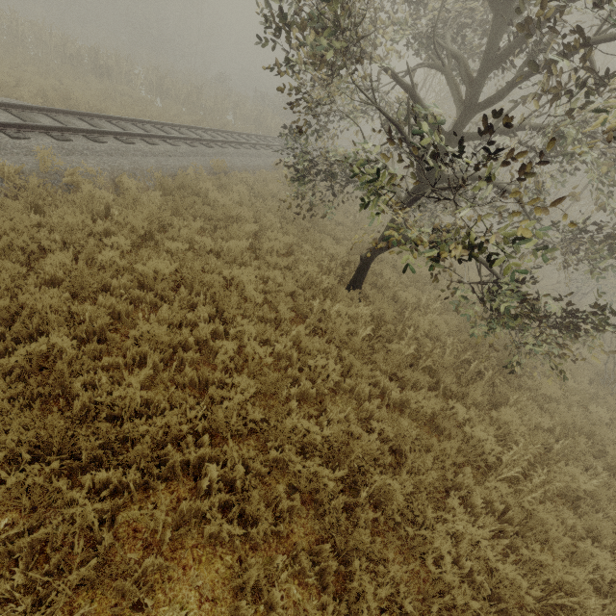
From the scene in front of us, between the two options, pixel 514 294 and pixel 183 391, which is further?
pixel 514 294

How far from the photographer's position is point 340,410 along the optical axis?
16.6ft

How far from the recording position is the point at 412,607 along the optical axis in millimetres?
3072

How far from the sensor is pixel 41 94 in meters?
11.5

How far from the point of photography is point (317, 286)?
25.3ft

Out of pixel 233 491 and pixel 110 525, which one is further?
pixel 233 491

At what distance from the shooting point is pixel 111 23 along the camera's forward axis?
33625 millimetres

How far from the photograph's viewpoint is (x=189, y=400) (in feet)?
13.4

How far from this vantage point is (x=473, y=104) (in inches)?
242

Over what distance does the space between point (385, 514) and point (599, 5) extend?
244 inches

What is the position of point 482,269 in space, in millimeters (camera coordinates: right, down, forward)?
(8242, -1839, 14531)

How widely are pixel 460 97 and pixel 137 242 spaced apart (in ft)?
24.5

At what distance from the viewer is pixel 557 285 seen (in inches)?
741

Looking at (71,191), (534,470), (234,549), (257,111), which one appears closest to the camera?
(234,549)

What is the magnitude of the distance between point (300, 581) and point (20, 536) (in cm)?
270

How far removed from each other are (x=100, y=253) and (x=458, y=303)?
24.6 feet

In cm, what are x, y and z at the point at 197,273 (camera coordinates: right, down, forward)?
(-212, -66, 591)

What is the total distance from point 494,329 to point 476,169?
4434 mm

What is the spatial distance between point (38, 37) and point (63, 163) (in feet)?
65.5

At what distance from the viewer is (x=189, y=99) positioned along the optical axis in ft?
65.3

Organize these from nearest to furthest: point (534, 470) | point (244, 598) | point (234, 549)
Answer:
point (244, 598), point (234, 549), point (534, 470)

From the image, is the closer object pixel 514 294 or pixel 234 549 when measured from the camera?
pixel 234 549

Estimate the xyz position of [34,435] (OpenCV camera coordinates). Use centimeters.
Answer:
(-265, 123, 298)
